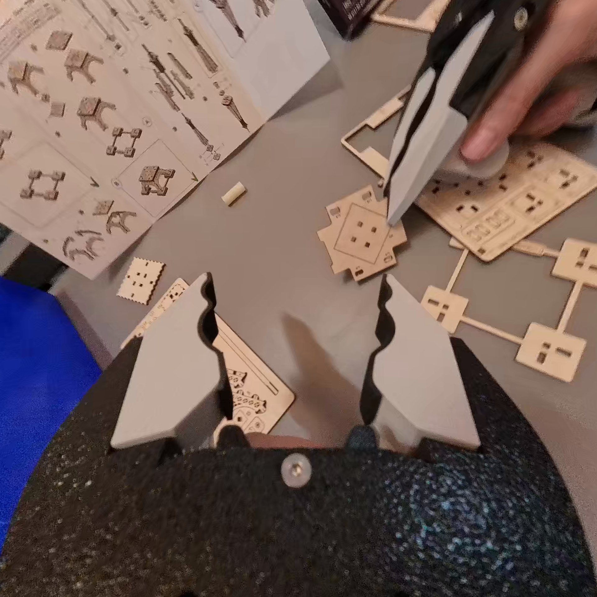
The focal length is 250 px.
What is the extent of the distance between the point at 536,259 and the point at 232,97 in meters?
0.305

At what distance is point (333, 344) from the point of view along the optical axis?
7.33 inches

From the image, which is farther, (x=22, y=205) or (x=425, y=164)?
(x=22, y=205)

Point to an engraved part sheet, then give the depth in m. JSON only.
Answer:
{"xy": [255, 397], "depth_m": 0.190}

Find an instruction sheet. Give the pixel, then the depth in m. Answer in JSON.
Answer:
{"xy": [113, 113], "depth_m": 0.237}

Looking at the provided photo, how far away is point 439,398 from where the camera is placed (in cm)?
6.8

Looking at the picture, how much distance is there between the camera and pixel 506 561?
40mm

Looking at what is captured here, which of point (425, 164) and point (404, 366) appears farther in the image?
point (425, 164)

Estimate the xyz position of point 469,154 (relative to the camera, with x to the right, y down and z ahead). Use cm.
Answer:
(9.9, -8.3, 14.5)

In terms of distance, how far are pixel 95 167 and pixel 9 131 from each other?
59 mm

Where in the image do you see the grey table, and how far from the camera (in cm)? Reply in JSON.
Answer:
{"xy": [258, 226], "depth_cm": 24.1}

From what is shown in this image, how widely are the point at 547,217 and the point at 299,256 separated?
6.70 inches

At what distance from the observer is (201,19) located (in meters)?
0.233

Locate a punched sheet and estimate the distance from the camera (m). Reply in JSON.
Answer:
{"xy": [516, 206], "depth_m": 0.169}

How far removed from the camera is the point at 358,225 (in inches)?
6.86

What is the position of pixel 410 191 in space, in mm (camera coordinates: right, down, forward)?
(69, -66, 155)

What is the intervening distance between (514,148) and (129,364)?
0.876 ft

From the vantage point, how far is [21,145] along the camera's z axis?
220 millimetres

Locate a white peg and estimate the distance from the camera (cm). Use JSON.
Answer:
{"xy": [233, 193], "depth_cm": 25.4}

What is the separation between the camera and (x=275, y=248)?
0.749 ft

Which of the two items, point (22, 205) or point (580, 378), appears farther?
point (22, 205)

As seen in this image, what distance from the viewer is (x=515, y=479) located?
0.052 meters
